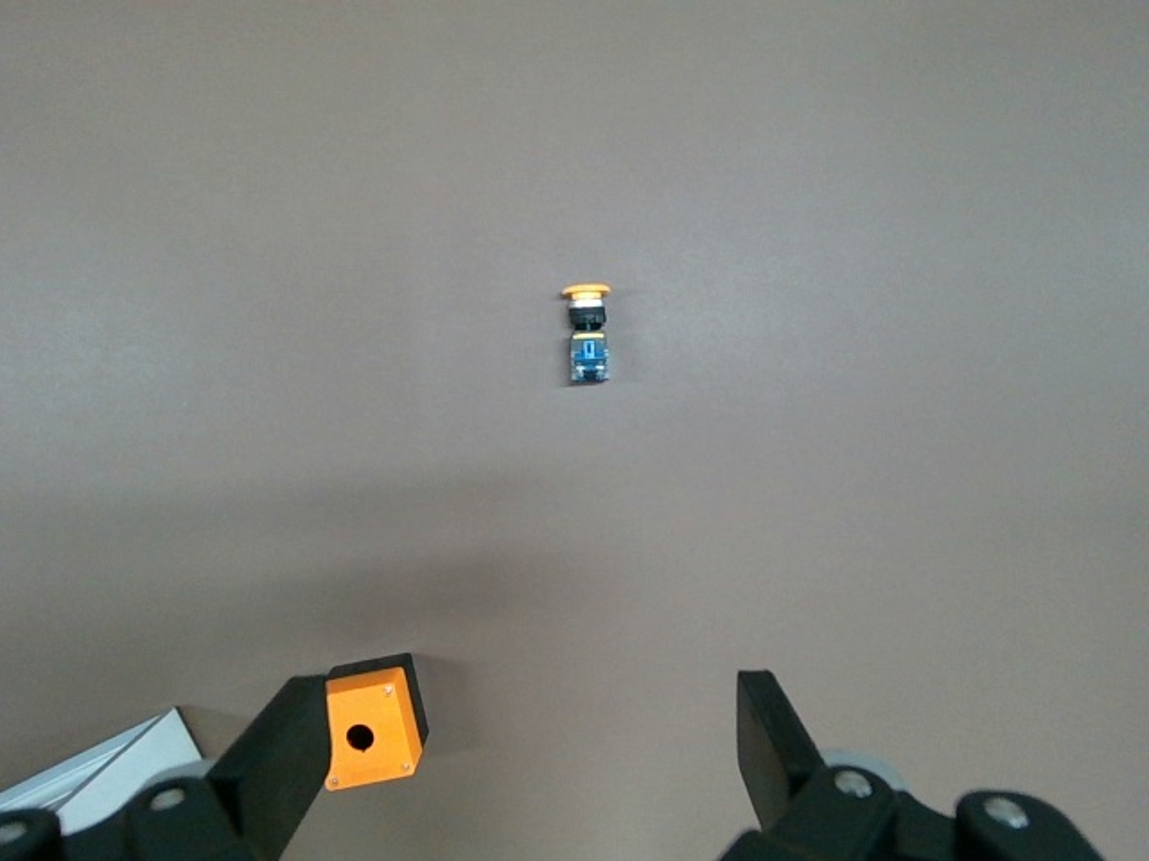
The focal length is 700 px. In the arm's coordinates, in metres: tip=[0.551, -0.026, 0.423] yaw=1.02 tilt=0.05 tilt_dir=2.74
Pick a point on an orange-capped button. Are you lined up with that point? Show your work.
Orange-capped button: pixel (586, 334)
Spot straight below the gripper: (565, 472)
Error right in the picture ≈ 0.018 m
Error up in the picture ≈ 0.113 m
Picture right, in the arm's axes = (cos(yaw), sin(yaw)) = (cos(1.02), sin(1.02)) = (0.523, 0.852)
Picture up, in the arm's axes = (-sin(yaw), cos(yaw)) = (-0.852, 0.523)
Move = error right × picture right + error up × picture up = 0.018 × (0.523, 0.852) + 0.113 × (-0.852, 0.523) = (-0.087, 0.074) m
Target = tip + move = (0.551, -0.026) + (-0.087, 0.074) = (0.464, 0.048) m
Length of the move = √((-0.087)² + 0.074²) = 0.114 m
Lined up (within 0.02 m)? 0.114 ≥ 0.02, so no
